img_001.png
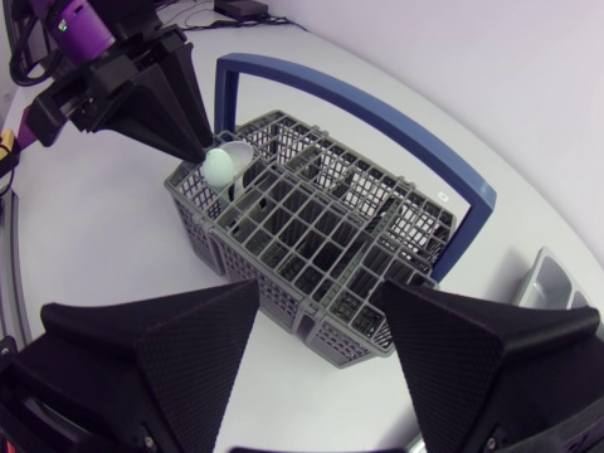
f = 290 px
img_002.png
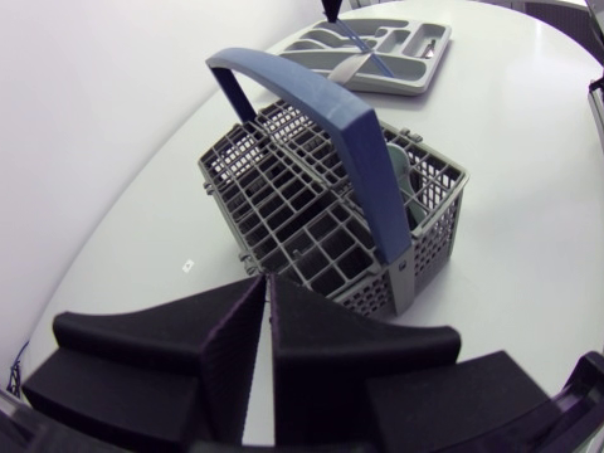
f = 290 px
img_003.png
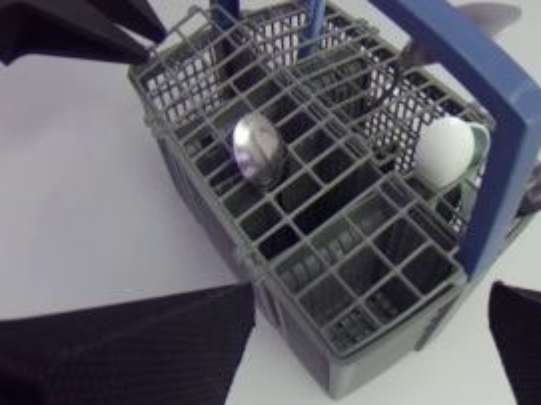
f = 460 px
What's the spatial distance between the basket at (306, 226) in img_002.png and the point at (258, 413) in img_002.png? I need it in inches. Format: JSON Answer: {"value_in": 7.7}
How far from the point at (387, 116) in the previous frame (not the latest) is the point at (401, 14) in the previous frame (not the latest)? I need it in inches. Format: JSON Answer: {"value_in": 20.6}
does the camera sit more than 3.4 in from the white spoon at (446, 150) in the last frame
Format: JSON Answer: {"value": true}
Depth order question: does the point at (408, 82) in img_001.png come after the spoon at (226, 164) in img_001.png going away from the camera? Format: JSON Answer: {"value": true}
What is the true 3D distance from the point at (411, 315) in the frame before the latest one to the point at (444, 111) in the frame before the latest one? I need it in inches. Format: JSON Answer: {"value_in": 11.7}
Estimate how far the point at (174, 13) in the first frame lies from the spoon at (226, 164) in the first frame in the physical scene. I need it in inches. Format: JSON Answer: {"value_in": 46.8}
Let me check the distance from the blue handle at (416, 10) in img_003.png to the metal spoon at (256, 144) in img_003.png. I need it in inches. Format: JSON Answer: {"value_in": 3.6}
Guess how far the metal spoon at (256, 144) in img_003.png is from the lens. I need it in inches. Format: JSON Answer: {"value_in": 7.7}
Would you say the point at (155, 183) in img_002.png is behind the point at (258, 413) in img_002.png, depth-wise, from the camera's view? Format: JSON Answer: {"value": true}
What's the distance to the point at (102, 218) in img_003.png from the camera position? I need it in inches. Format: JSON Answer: {"value_in": 14.1}
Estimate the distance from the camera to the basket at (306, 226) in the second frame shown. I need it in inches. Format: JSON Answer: {"value_in": 7.3}
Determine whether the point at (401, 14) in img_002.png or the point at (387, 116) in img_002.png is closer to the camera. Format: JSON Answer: {"value": "point at (387, 116) in img_002.png"}
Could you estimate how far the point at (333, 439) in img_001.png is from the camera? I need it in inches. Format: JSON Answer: {"value_in": 8.7}
